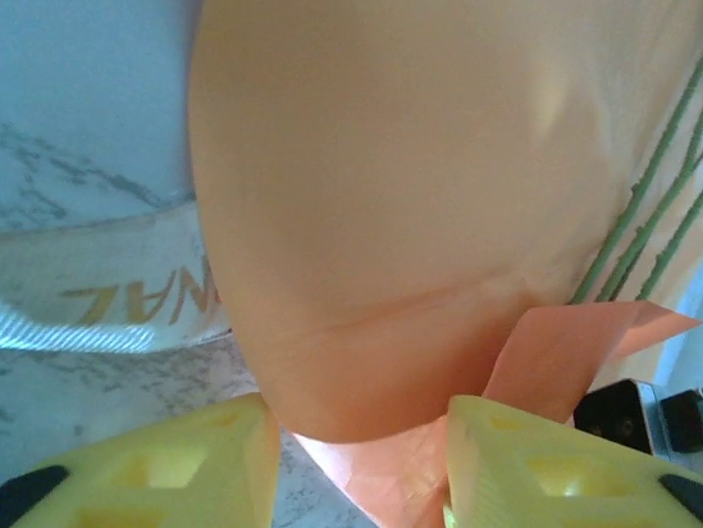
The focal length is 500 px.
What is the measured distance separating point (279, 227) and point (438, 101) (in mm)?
53

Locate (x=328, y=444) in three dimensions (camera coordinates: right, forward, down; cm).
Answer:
(-0.6, 12.2, 4.4)

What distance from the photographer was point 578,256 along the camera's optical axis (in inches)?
8.98

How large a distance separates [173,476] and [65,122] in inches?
2.03

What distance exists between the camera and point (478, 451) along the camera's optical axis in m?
0.073

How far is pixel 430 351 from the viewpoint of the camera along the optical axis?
0.481ft

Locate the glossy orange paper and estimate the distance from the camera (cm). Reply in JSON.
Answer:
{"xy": [400, 190], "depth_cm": 11.8}

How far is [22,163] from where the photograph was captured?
6.2cm

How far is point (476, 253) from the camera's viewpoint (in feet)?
0.504

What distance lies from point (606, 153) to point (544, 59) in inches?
3.07

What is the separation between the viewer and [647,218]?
0.285 m

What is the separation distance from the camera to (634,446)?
0.699ft

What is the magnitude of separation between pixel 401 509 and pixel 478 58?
133 mm

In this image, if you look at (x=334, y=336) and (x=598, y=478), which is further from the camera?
(x=334, y=336)

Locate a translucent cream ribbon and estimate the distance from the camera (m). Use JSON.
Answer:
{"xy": [80, 297], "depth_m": 0.072}

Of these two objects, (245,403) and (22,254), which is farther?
(245,403)

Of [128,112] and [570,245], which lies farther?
[570,245]

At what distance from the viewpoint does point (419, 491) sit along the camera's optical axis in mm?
158

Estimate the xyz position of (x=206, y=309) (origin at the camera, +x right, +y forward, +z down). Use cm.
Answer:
(-2.5, 8.9, 0.8)
